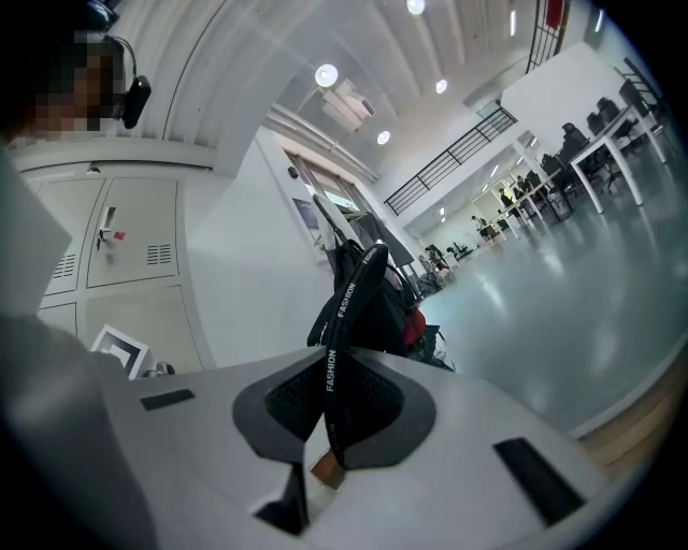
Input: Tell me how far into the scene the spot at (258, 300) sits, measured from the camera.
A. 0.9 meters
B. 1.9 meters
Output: A. 0.9 meters
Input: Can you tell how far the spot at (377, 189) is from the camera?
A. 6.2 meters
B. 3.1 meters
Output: A. 6.2 meters
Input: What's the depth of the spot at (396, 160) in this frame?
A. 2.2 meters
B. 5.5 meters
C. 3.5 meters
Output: B. 5.5 meters
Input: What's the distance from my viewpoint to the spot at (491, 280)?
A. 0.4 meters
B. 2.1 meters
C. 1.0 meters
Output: B. 2.1 meters
